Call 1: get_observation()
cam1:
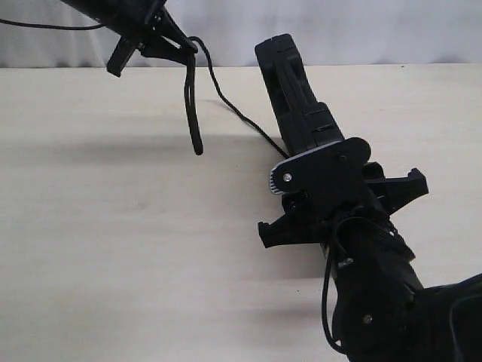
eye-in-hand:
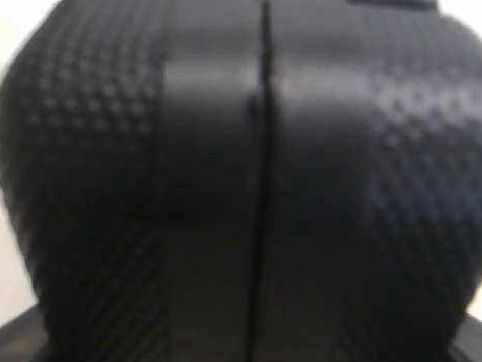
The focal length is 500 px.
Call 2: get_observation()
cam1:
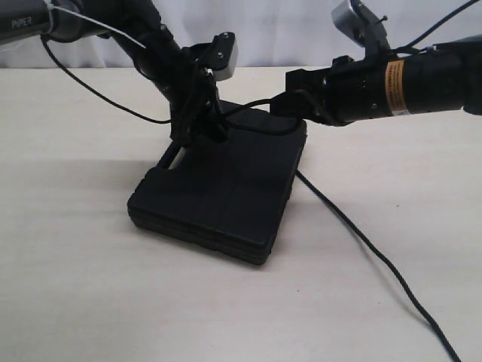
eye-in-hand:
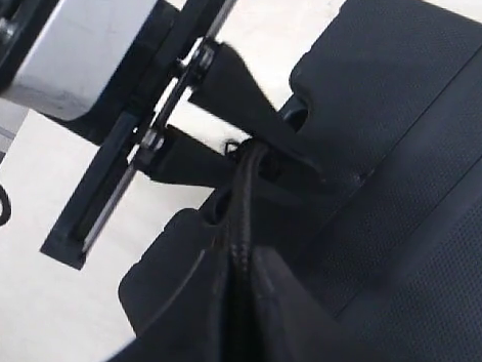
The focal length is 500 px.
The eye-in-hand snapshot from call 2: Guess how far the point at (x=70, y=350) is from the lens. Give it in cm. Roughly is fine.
The range from the camera to the point at (x=70, y=350) is 44 centimetres.
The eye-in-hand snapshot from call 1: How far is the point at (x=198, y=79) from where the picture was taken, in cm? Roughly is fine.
Along the camera's viewing axis, the point at (x=198, y=79) is 5 centimetres out.
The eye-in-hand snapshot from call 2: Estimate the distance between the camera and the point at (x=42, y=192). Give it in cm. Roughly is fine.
The distance between the lens and the point at (x=42, y=192) is 57 centimetres.
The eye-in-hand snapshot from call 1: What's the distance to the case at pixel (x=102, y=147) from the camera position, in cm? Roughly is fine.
In camera coordinates, the case at pixel (x=102, y=147) has a depth of 5 centimetres.
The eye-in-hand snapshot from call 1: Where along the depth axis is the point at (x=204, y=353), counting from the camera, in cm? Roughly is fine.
The point at (x=204, y=353) sits 7 centimetres from the camera.
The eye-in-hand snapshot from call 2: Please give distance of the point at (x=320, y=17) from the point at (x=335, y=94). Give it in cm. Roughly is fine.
The direct distance between the point at (x=320, y=17) and the point at (x=335, y=94) works out to 15 centimetres.
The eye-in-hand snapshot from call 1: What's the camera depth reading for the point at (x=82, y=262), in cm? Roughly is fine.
Looking through the camera, the point at (x=82, y=262) is about 6 centimetres away.
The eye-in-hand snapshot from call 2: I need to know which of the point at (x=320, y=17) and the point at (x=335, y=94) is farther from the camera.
Given the point at (x=320, y=17) and the point at (x=335, y=94), the farther one from the lens is the point at (x=320, y=17).
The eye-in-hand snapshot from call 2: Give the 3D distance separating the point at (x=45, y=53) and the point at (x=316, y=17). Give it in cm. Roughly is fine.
The distance of the point at (x=45, y=53) from the point at (x=316, y=17) is about 31 centimetres.
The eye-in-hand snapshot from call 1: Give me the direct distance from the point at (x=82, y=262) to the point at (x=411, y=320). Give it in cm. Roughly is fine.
As the crow flies, the point at (x=82, y=262) to the point at (x=411, y=320) is 4 centimetres.
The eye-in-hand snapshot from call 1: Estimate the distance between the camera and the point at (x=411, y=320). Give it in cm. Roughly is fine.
The camera sees the point at (x=411, y=320) at a depth of 6 centimetres.
